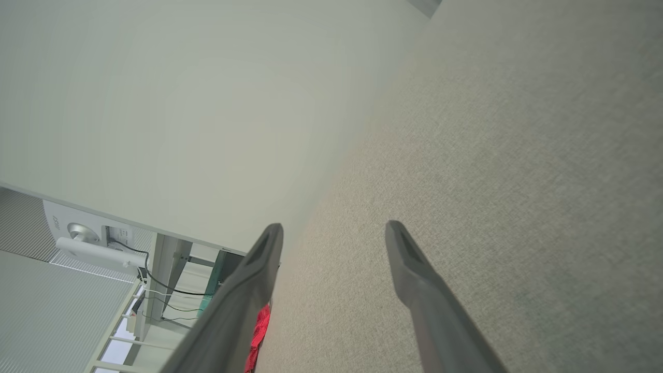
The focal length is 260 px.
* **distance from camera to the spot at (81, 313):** 216.6 cm
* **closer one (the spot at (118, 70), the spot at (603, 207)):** the spot at (603, 207)
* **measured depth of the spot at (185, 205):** 85.7 cm
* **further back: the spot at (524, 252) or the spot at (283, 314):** the spot at (283, 314)
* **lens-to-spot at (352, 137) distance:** 74.2 cm
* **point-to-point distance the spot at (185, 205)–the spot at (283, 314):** 61.7 cm
